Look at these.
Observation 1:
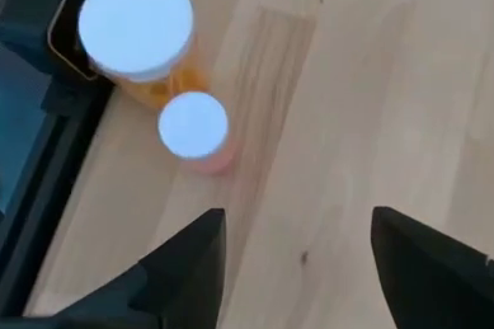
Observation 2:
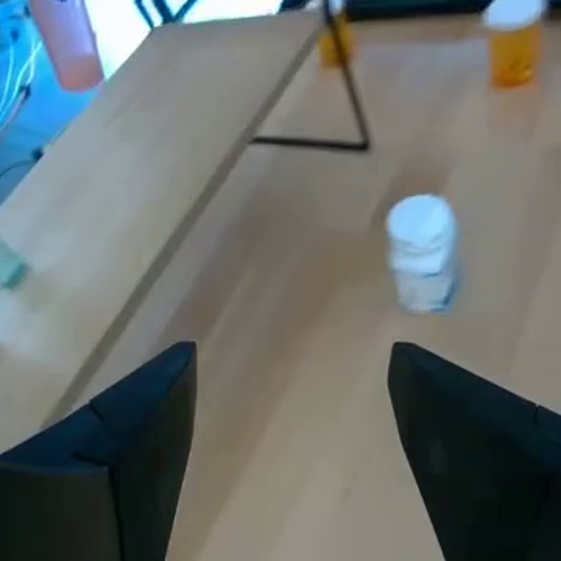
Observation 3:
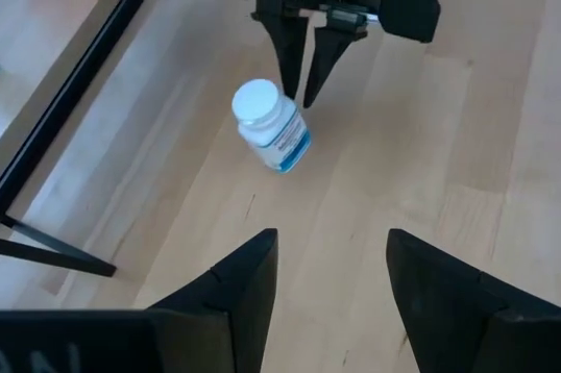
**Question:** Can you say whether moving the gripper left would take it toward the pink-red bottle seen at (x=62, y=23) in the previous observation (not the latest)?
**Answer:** yes

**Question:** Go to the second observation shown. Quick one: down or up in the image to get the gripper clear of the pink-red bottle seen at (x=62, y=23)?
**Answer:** down

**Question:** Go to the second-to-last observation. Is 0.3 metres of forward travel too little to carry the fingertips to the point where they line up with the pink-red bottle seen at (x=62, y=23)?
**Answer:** no

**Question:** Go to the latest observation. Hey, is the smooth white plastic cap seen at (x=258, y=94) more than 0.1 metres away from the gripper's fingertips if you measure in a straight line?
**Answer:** yes

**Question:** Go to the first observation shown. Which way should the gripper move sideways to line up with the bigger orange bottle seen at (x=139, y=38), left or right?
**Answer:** left

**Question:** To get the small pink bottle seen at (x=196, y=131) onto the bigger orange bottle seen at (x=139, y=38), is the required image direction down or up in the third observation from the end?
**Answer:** up

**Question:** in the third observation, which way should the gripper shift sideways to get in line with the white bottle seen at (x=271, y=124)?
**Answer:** left

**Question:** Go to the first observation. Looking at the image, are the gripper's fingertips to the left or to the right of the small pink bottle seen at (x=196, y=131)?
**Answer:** right

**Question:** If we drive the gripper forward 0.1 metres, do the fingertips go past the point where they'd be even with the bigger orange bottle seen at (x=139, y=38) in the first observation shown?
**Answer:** yes

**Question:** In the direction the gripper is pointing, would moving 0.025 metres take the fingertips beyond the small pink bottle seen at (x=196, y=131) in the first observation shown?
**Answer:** no

